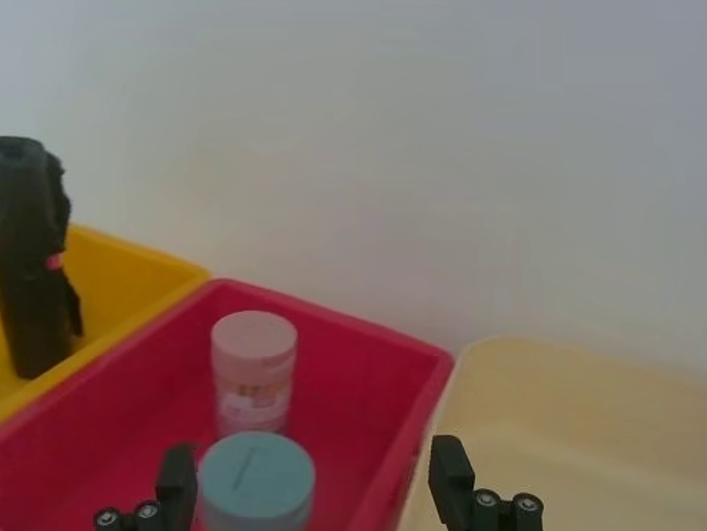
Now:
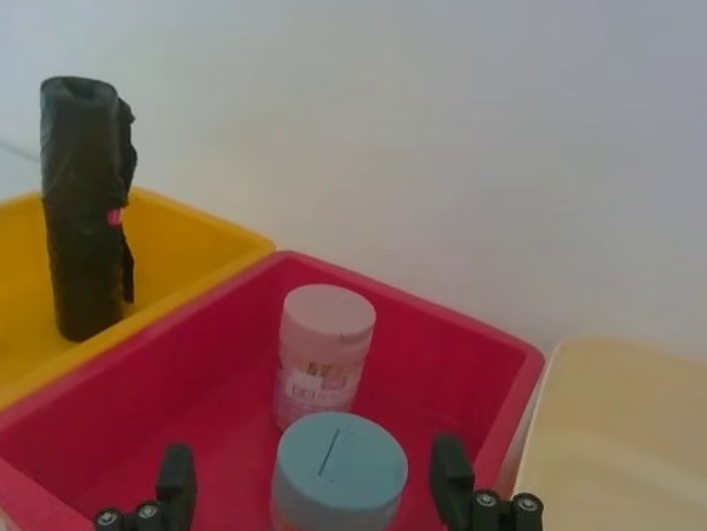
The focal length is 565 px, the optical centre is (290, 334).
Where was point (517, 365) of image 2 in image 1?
[429, 369]
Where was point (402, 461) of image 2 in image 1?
[310, 470]
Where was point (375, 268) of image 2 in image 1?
[311, 285]
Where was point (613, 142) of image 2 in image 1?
[505, 160]
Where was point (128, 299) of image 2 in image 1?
[77, 333]
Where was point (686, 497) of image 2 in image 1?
[594, 476]
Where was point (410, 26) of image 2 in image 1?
[317, 64]
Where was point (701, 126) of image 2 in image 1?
[577, 144]
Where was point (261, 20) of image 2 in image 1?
[183, 63]
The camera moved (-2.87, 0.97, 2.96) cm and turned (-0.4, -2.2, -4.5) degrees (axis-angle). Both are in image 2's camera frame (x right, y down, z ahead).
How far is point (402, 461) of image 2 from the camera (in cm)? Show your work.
In image 1: (310, 470)
Lens distortion: small
With the camera's turn undone = (310, 470) rotated by (0.4, 2.2, 4.5) degrees = (321, 468)
Parallax in x = 321 - 402 = -81 px
Pixels from centre = 321 - 290 = 31 px
Depth = (focal length * move right - pixels from centre * move ahead) / parallax = (565 * (-2.87) - 31 * 2.96) / (-81) = (-1621.55 - 91.76) / (-81) = -1713.31 / (-81) = 21.2 cm
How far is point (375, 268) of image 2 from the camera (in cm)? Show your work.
In image 1: (311, 285)
Lens distortion: small
With the camera's turn undone = (311, 285) rotated by (0.4, 2.2, 4.5) degrees = (337, 284)
Parallax in x = 337 - 375 = -38 px
Pixels from centre = 337 - 290 = 47 px
Depth = (focal length * move right - pixels from centre * move ahead) / parallax = (565 * (-2.87) - 47 * 2.96) / (-38) = (-1621.55 - 139.12) / (-38) = -1760.67 / (-38) = 46.3 cm
